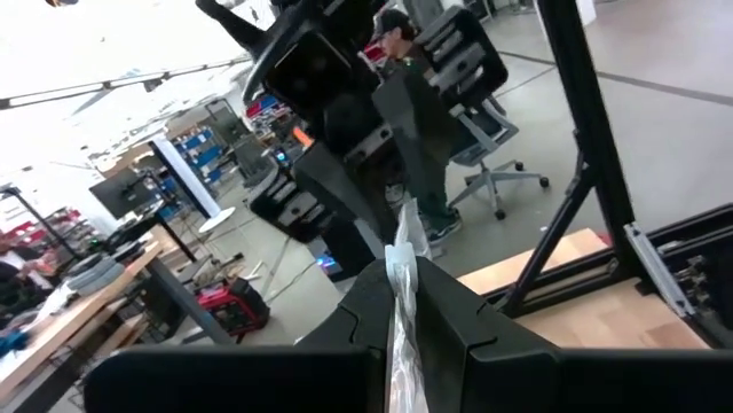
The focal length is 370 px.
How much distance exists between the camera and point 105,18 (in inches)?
147.80

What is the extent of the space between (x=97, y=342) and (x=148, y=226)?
1.945m

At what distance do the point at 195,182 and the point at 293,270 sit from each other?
1.230 m

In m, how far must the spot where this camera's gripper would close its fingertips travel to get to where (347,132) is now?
0.143

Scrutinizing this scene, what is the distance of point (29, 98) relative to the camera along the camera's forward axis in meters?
3.259

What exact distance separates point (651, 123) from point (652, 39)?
1.904 m

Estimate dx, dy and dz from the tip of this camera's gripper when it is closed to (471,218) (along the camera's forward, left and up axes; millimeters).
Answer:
(2542, -722, -45)

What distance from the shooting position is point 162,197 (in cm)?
407.2

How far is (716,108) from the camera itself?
231.5 centimetres

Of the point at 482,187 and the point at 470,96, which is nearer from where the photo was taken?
the point at 470,96

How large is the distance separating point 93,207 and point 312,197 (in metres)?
4.398

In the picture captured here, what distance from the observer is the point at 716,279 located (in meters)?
0.636

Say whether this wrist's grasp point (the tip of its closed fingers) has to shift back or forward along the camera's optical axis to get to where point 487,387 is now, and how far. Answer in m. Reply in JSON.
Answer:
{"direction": "back", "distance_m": 0.055}

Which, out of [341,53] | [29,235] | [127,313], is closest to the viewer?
[341,53]

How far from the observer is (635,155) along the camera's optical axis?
91.58 inches

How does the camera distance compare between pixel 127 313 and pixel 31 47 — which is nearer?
pixel 127 313

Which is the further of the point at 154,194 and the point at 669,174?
the point at 154,194

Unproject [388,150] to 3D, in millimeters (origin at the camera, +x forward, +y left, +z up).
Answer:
(234, -13, 37)

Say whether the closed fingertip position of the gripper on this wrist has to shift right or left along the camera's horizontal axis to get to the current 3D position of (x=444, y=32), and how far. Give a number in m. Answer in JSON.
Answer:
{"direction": "right", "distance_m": 0.032}

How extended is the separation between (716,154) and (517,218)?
1061 mm

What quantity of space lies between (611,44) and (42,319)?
552.3 centimetres

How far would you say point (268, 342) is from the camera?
8.296 feet

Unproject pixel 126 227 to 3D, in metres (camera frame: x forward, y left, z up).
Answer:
(3.653, 2.405, -0.180)

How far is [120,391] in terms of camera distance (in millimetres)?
35

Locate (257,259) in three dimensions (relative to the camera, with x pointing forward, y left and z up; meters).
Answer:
(3.968, 1.195, -0.537)

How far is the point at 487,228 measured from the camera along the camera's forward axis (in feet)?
8.001

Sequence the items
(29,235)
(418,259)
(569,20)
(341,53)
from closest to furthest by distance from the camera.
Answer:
(418,259) < (341,53) < (569,20) < (29,235)
